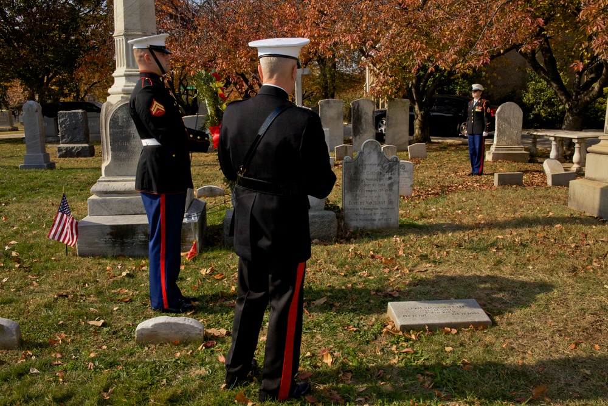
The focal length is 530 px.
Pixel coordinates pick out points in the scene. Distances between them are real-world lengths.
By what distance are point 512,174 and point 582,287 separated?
5527mm

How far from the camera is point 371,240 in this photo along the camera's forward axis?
6.85 meters

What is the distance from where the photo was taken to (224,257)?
20.2 ft

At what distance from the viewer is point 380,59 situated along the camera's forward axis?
43.0 ft

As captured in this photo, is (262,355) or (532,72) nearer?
(262,355)

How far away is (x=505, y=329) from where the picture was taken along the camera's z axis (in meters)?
4.32

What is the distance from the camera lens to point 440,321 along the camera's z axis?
4312 millimetres

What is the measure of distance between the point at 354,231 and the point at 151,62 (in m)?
3.77

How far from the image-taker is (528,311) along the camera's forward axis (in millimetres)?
4594

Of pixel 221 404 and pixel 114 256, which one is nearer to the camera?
pixel 221 404

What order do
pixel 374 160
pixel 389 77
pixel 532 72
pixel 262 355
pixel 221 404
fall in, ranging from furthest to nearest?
pixel 532 72
pixel 389 77
pixel 374 160
pixel 262 355
pixel 221 404

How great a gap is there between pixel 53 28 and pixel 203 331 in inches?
942

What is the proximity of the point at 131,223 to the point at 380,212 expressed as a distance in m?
3.33

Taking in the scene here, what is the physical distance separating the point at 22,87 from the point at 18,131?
26.5 feet

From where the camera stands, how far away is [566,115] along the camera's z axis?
1441 centimetres

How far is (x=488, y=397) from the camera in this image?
341cm

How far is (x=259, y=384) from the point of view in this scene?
355cm

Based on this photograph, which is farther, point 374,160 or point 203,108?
point 203,108

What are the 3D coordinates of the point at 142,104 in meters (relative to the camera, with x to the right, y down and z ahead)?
(-1.36, -0.83, 4.47)

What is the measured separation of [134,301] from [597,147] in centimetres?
662

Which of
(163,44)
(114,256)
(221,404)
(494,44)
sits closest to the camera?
(221,404)

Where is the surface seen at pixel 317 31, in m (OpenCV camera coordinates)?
(0.36, -4.66, 14.38)

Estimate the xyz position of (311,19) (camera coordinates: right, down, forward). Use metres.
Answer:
(0.21, -5.17, 14.92)
